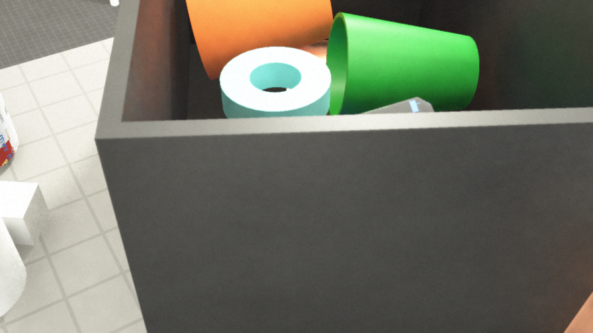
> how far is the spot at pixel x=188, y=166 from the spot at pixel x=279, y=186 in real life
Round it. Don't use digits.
four centimetres
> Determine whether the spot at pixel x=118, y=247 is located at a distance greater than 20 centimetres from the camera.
yes
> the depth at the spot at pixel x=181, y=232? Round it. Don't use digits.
twenty-nine centimetres
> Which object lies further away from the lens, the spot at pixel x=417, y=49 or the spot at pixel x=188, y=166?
the spot at pixel x=417, y=49
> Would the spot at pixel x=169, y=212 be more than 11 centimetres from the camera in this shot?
yes
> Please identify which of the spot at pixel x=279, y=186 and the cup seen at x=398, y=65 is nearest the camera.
the spot at pixel x=279, y=186
